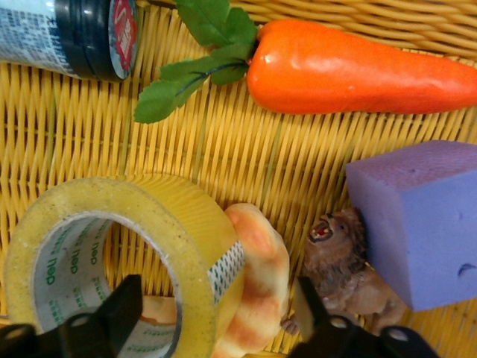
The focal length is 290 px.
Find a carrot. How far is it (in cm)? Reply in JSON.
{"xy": [310, 67], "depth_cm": 13.0}
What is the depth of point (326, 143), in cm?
17.4
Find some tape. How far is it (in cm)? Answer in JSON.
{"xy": [55, 280], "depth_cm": 15.0}
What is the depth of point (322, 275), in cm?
16.4
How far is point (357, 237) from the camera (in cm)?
16.0
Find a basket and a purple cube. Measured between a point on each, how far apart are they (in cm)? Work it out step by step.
Basket: pixel (70, 128), depth ~ 17.0 cm
Purple cube: pixel (413, 193), depth ~ 12.2 cm
Offset across the image ~ 17.8 cm
Depth offset = 17.0 - 12.2 = 4.8 cm
Total distance = sqrt(offset across the image**2 + depth offset**2) = sqrt(17.8**2 + 4.8**2) = 18.4 cm
